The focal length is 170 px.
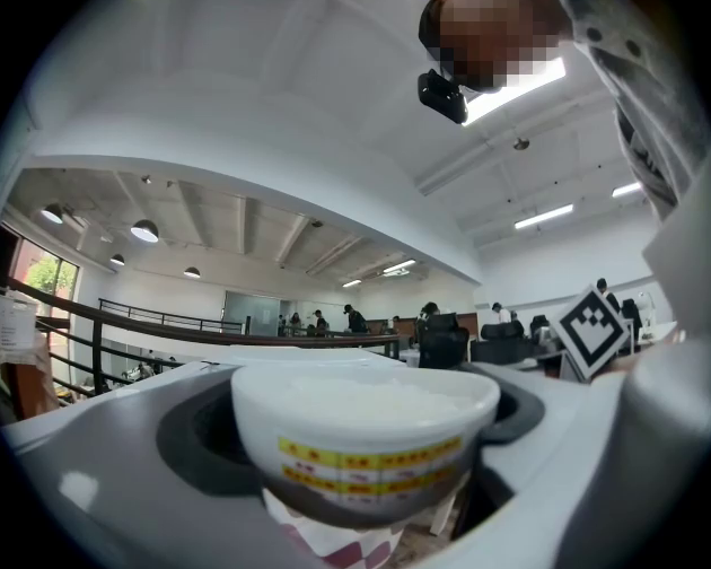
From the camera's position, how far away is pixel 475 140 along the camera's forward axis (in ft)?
5.654

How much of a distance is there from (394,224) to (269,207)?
296.4cm

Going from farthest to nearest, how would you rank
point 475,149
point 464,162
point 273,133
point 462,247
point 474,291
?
point 474,291 → point 462,247 → point 464,162 → point 475,149 → point 273,133

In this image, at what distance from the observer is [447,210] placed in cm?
320.8

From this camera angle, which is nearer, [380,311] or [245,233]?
[245,233]

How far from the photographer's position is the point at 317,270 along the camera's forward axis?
5.575 metres

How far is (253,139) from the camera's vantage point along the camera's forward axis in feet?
3.721

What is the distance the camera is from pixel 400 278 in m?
5.481

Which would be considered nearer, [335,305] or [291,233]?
[291,233]

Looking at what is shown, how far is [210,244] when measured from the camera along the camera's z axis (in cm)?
434.6

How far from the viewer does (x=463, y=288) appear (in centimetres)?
430.6

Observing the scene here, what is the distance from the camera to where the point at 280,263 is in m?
5.413

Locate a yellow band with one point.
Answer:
(362,461)

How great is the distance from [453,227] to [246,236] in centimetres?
530.5

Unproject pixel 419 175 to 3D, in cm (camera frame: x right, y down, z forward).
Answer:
(110.3, -190.0, 255.2)

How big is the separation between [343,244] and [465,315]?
393.4 cm

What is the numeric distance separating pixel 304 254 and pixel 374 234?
13.232 feet

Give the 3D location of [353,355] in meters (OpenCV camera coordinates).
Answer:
(-0.005, 0.209, 0.483)
